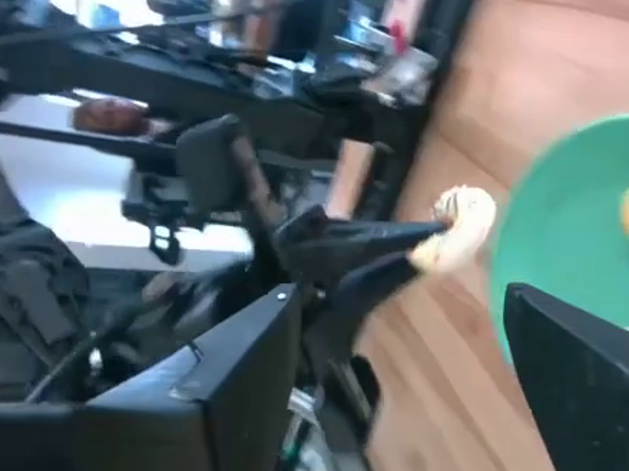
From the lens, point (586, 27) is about 13 in away.
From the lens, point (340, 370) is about 10 in away.
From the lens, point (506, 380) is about 14 in away.
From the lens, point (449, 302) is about 17 in away.
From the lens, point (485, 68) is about 17 in away.
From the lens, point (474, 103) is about 17 in away.
